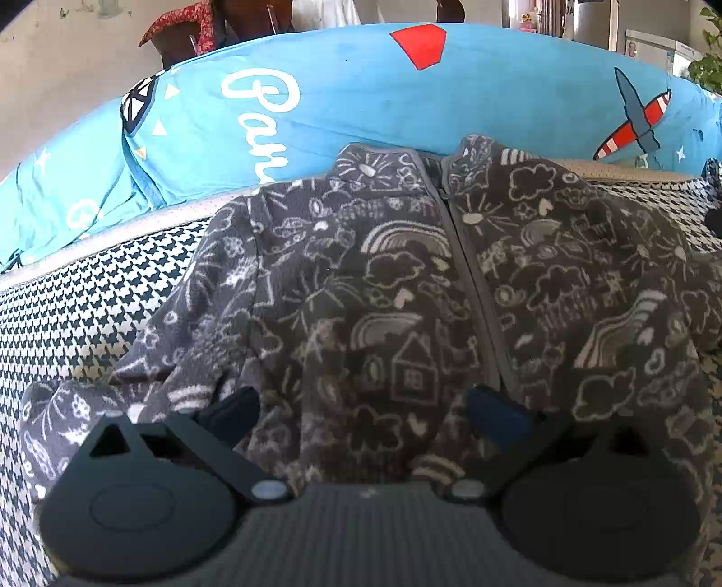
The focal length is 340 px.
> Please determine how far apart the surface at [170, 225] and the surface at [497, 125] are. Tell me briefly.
Approximately 37.0 cm.
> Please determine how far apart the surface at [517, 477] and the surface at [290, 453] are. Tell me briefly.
Approximately 11.0 cm.
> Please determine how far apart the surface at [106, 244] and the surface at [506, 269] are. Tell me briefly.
Approximately 43.4 cm.
